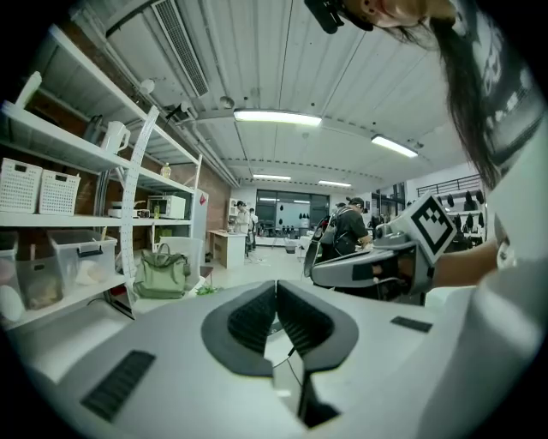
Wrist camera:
measured depth of pixel 239,280 = 7 feet
pixel 366,155 distance from viewpoint = 9 feet
far object pixel 260,267 vs pixel 379,247 = Pixel 260,267
depth to pixel 230,180 = 14 feet
